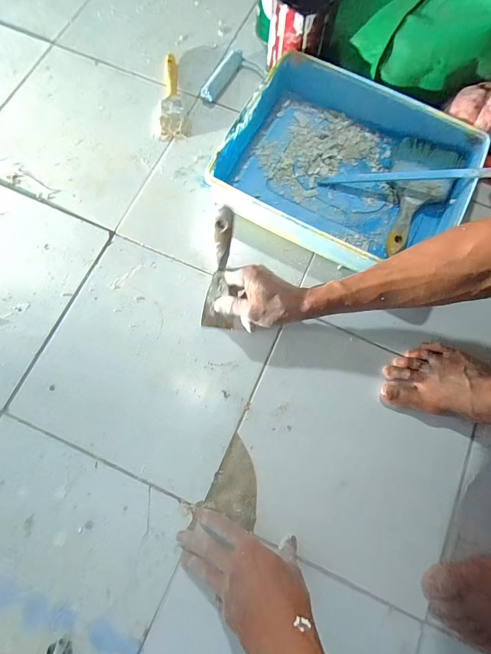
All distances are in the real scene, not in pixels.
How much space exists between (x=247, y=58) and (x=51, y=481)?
0.77m

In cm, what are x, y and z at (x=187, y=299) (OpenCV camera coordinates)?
(-8.8, -4.1, 48.0)

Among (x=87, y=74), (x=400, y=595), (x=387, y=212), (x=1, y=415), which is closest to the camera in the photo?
(x=400, y=595)

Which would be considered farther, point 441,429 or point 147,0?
point 147,0

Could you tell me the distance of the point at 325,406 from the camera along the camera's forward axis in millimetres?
454

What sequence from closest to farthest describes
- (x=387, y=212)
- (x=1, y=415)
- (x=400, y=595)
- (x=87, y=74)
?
(x=400, y=595) < (x=1, y=415) < (x=387, y=212) < (x=87, y=74)

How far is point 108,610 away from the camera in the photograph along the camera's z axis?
0.38 meters

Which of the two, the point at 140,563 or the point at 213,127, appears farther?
the point at 213,127

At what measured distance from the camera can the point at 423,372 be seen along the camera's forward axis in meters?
0.44

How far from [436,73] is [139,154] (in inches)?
18.93

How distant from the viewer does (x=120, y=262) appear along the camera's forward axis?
0.49 metres

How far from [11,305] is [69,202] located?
7.38 inches

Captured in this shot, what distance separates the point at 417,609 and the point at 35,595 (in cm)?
46.2

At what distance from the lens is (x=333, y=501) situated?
0.42 metres

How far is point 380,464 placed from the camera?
0.44m

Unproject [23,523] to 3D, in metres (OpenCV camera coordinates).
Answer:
(-0.277, 0.246, 0.398)

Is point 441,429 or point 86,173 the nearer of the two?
point 441,429

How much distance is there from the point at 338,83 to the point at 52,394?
25.34 inches

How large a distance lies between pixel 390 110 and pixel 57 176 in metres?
0.56

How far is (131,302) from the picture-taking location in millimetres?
477

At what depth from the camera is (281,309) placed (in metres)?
0.40

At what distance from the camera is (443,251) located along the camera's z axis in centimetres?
33.9

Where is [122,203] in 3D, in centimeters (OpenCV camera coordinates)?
(-20.1, -20.2, 52.0)
